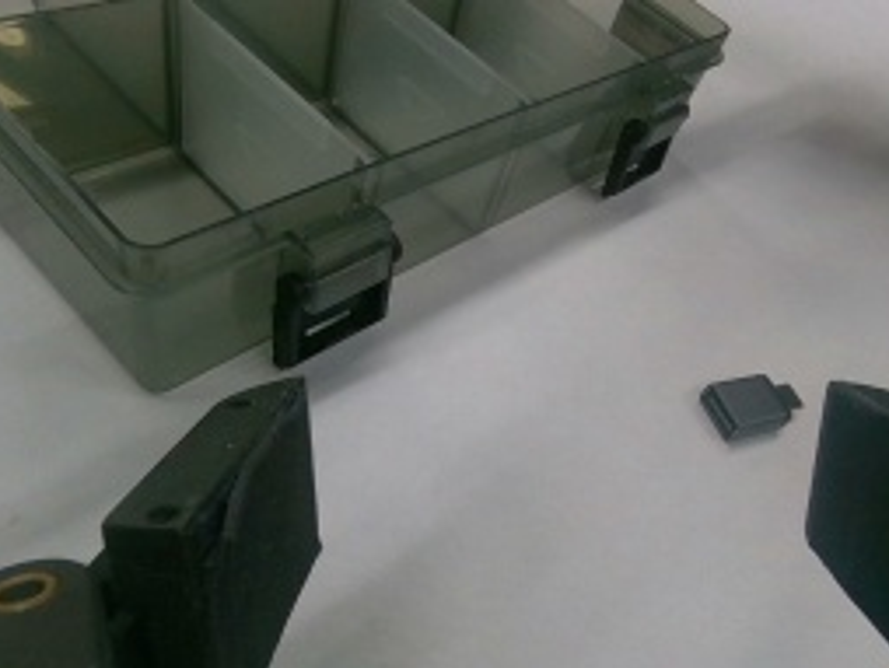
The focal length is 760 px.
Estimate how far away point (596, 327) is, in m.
0.198
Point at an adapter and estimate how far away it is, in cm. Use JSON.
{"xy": [750, 407], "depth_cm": 18.8}
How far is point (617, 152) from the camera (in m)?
0.213
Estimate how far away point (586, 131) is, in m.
0.199
